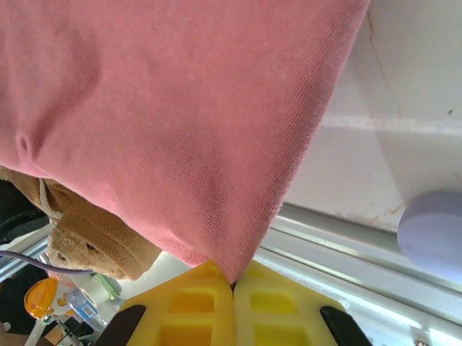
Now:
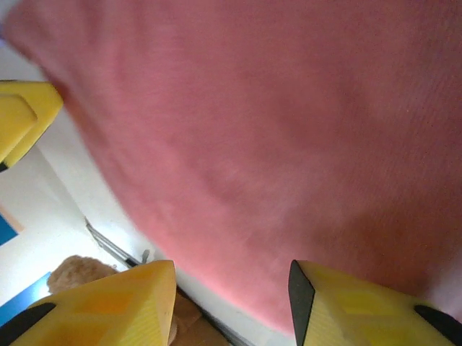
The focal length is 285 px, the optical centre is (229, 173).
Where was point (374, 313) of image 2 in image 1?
on the gripper
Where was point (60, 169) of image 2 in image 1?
out of view
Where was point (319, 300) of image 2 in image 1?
on the gripper
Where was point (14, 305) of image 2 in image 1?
out of view
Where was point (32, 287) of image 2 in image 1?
out of view
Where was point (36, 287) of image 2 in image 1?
out of view
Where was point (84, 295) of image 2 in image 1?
on the gripper
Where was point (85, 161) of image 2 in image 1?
out of view
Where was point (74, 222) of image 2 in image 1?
out of view
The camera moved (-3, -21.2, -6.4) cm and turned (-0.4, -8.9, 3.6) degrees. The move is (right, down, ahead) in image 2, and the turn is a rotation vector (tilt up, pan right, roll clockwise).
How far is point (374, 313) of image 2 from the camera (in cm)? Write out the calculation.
In image 1: it moves with the camera, so can't triangulate
Depth: about 6.2 cm
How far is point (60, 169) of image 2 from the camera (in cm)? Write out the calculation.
In image 1: out of view, so can't triangulate
Depth: about 56.1 cm
